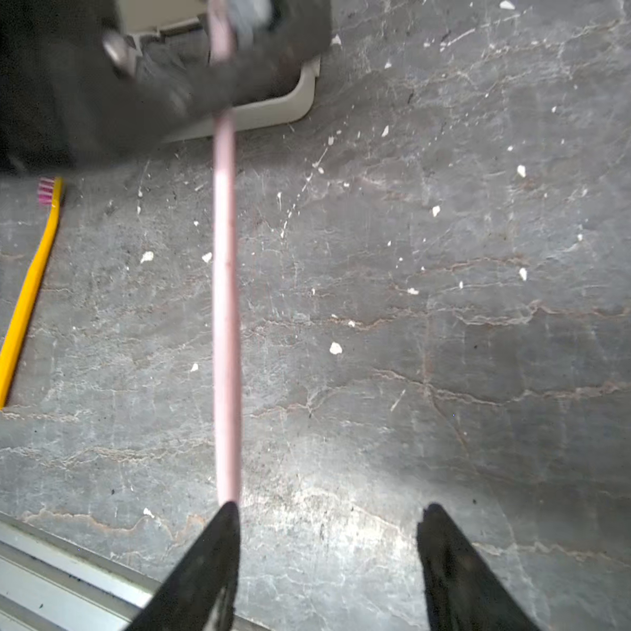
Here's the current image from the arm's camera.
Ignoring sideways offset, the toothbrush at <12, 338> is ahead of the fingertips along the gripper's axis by 6.9 inches.
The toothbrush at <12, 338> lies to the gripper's left.
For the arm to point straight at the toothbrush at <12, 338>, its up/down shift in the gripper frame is 2.0 inches down.
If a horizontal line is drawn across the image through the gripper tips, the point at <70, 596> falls below it.
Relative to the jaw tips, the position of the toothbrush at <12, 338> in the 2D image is higher.
